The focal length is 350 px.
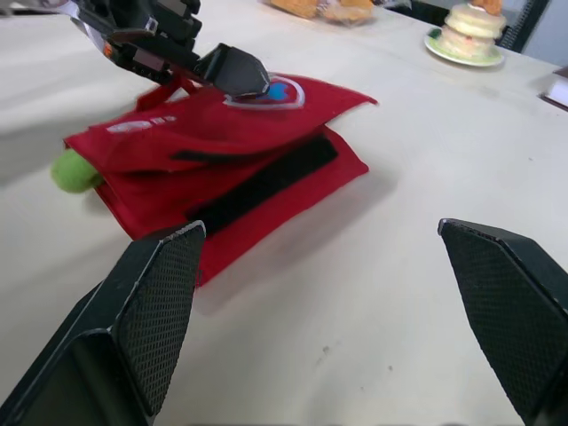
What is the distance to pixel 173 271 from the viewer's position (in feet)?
0.26

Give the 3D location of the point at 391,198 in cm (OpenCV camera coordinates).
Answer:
(8.9, -1.2, 28.8)

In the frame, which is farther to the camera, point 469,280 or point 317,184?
point 317,184

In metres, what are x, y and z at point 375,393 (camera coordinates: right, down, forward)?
(0.048, 0.096, 0.182)

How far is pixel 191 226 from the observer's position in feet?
0.31

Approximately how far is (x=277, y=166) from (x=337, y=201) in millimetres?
62

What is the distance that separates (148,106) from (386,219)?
0.21 m

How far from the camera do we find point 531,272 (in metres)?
0.07

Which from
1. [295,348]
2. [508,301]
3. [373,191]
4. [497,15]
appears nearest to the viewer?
[508,301]

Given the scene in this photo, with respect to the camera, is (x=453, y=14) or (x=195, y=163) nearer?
(x=195, y=163)

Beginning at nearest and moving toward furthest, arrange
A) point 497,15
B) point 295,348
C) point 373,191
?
point 295,348 < point 373,191 < point 497,15

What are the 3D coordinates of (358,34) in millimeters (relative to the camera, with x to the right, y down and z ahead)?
(121, -290, 560)

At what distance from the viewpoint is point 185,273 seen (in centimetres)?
8.6

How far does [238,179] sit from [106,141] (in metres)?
0.09

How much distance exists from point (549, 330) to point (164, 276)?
0.243ft

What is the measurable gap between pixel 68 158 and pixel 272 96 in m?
0.15

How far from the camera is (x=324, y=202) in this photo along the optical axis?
279 millimetres

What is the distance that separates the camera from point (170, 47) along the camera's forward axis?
219 mm

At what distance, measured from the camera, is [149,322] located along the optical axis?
0.07 metres

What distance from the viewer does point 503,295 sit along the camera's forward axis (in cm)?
7.3

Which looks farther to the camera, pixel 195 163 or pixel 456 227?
pixel 195 163

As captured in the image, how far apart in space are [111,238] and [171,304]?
19.6 centimetres

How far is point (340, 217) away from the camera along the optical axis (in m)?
0.27
